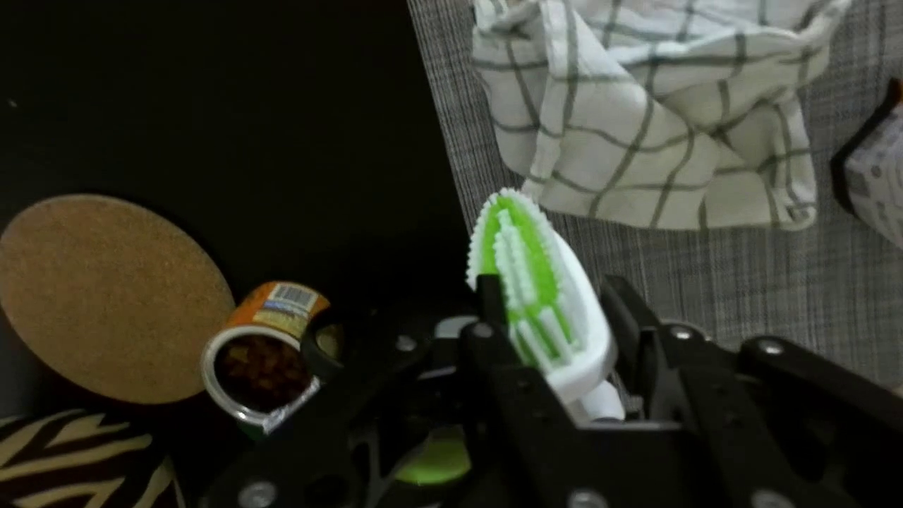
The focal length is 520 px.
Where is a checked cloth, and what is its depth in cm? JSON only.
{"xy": [634, 142], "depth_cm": 25.7}
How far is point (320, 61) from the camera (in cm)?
32.3
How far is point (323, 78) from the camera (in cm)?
32.8
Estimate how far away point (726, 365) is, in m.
0.118
